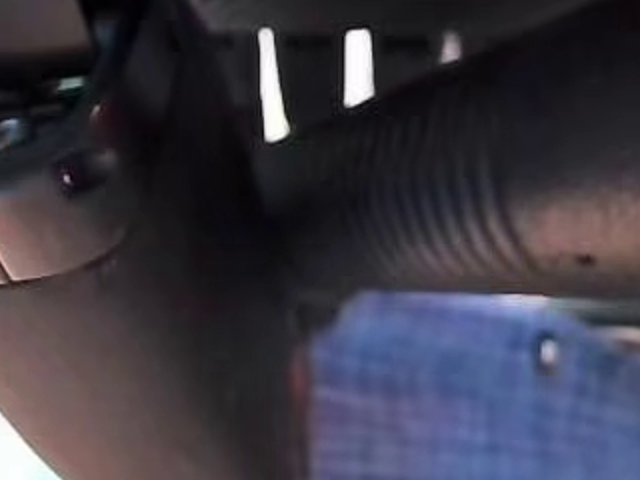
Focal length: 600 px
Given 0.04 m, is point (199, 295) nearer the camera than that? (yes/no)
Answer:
No
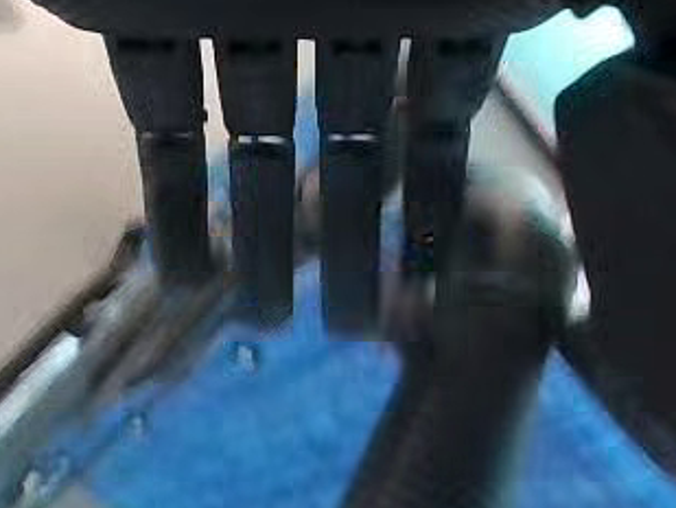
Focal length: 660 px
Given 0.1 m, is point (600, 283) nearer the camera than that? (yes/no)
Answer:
Yes
